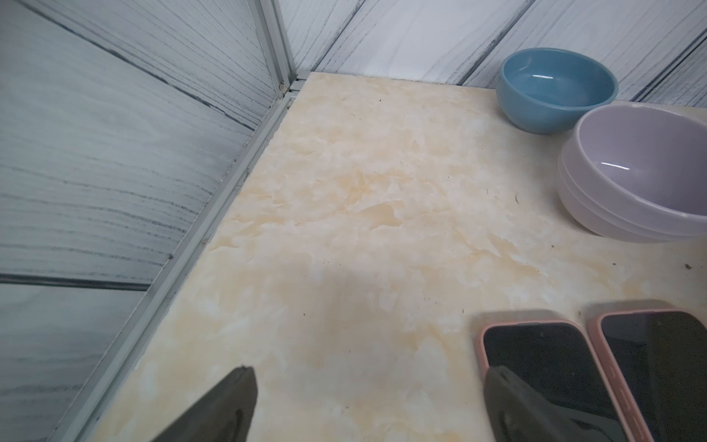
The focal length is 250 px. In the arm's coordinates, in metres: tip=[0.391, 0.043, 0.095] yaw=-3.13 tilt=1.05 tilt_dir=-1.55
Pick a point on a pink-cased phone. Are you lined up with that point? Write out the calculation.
Pink-cased phone: at (482, 358)
Going straight down, the gripper lands at: (363, 386)
Error right in the image ≈ 0.080 m
Error up in the image ≈ 0.015 m
Image right, in the arm's axes = (cos(yaw), sin(yaw)) = (cos(-3.13), sin(-3.13)) = (-1.000, -0.012)
Image up, in the arm's axes = (-sin(yaw), cos(yaw)) = (0.012, -1.000)
Move = error right · image right + error up · image up = 0.080 · (-1.000, -0.012) + 0.015 · (0.012, -1.000) = (-0.080, -0.016) m
Target = tip + move = (0.391, 0.043) + (-0.080, -0.016) = (0.311, 0.027) m
Distance to move = √((-0.080)² + (-0.016)²) = 0.082 m
Lined up (within 0.02 m)? 0.082 ≥ 0.02, so no
